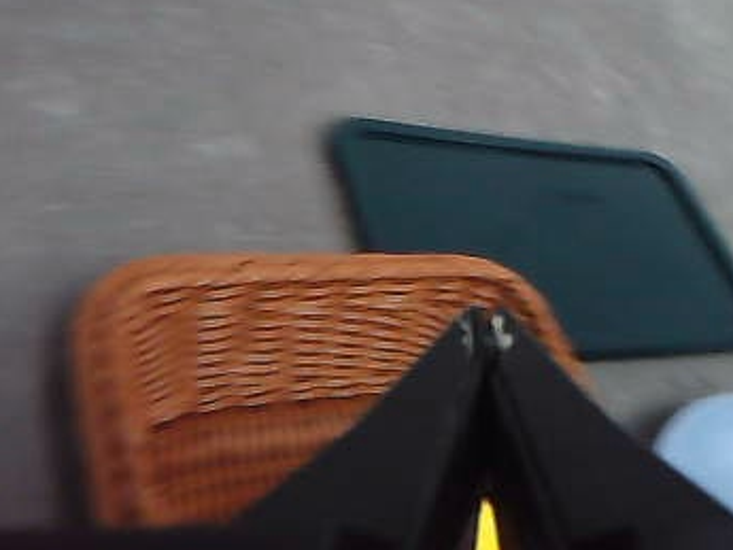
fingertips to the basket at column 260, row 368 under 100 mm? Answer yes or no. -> No.
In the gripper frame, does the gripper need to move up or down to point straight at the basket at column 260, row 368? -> Down.
